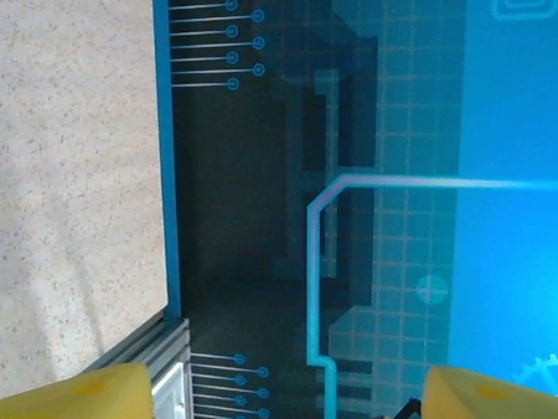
Give the depth of pixel (478, 363) relative to the camera. Measure in cm. Just the number.
Answer:
68.2
Can you tell how far pixel (480, 148) is from the camera, in cm? Just the number.
Answer:
63.6
What is the distance between the camera and pixel (248, 140), in cm? Just the number.
Answer:
71.2
depth of pixel (182, 194)
Measure in cm. Just the number.
Answer:
75.1
Pixel (4, 93): less than 20 centimetres from camera?
Answer:
No.
Can you tell how far pixel (444, 5) is from the camera, in cm? Just the number.
Answer:
62.0
